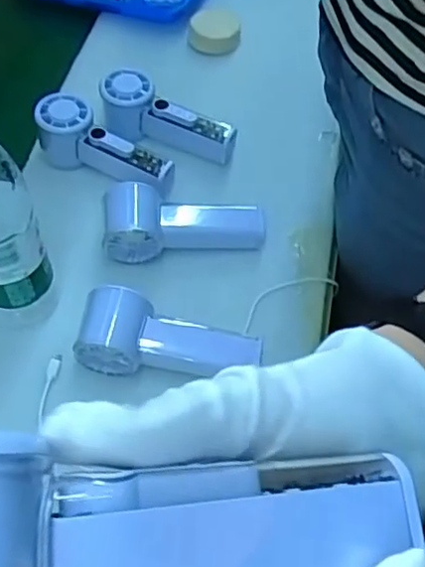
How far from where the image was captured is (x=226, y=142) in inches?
26.76

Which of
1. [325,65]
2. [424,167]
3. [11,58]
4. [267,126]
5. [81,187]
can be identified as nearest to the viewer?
[424,167]

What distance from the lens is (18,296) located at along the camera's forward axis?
539mm

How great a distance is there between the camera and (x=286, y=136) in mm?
829

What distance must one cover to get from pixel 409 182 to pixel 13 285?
325 millimetres

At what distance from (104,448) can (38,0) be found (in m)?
0.90

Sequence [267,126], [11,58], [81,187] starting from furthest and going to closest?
1. [11,58]
2. [267,126]
3. [81,187]

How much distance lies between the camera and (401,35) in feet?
1.45

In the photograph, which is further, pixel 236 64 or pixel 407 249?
pixel 236 64

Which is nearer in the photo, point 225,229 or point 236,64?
point 225,229

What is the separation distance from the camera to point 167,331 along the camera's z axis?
1.775 feet

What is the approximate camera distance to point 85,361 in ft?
1.79

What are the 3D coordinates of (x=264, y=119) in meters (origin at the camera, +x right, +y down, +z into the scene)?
(0.068, -0.213, 0.842)

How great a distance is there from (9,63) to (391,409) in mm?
977

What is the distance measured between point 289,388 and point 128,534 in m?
0.06

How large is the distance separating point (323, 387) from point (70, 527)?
0.08 meters

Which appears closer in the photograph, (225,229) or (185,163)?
(225,229)

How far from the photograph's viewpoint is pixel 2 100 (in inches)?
42.27

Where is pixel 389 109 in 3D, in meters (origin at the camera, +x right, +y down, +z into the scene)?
(0.130, -0.127, 0.476)

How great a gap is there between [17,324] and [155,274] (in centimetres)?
13.5

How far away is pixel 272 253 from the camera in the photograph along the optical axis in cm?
63.6

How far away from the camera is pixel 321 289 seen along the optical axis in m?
0.62

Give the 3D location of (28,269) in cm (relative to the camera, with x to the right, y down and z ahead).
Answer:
(-14.8, -1.1, 52.2)
